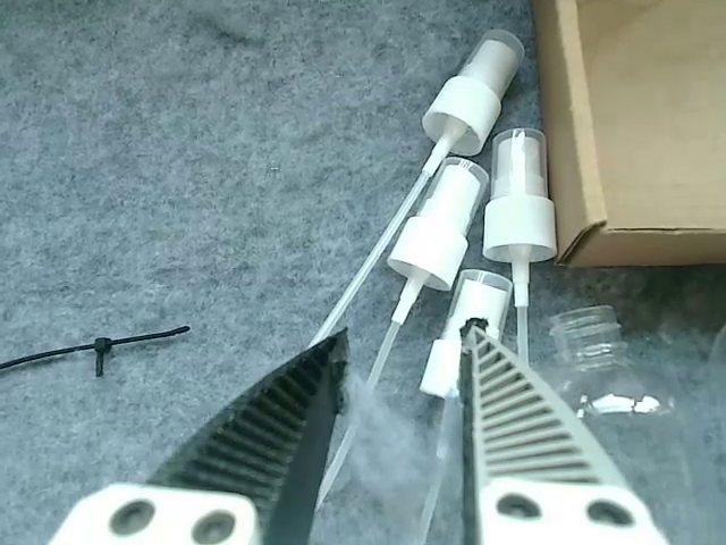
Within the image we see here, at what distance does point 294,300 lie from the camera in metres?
0.185

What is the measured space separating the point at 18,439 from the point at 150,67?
0.157 m

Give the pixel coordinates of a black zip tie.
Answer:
[98,345]

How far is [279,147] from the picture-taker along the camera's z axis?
0.201 m

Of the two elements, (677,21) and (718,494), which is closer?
(718,494)

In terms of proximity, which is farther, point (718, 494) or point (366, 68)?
point (366, 68)

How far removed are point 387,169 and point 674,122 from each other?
0.100 metres

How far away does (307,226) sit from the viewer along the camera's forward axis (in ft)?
0.628

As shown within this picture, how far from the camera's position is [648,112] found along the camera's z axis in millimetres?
179

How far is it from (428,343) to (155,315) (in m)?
0.102

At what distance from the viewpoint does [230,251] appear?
0.194m

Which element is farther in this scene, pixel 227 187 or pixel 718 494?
pixel 227 187

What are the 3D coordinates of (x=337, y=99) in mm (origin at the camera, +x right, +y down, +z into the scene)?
(-10, -68, 202)

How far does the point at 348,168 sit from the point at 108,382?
0.391 ft

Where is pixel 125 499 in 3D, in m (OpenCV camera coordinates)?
(-0.035, 0.033, 0.075)

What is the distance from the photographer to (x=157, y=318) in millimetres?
192

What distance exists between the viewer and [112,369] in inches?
7.50

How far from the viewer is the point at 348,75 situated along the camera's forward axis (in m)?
0.203
